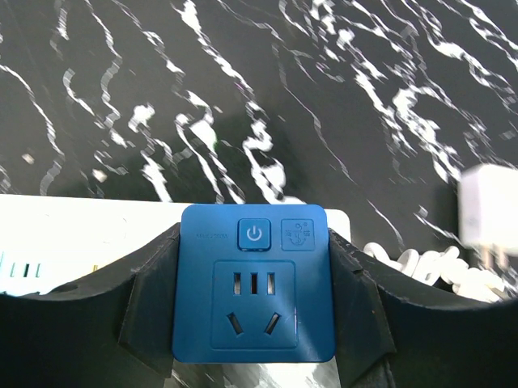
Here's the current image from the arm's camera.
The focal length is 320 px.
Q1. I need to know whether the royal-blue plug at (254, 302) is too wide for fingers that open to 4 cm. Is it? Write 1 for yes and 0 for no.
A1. 1

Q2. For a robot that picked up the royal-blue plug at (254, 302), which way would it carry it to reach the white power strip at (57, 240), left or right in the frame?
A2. left

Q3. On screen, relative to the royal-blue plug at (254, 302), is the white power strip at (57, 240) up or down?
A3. up

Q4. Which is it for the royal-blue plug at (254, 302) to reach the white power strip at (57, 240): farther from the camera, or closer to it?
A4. farther

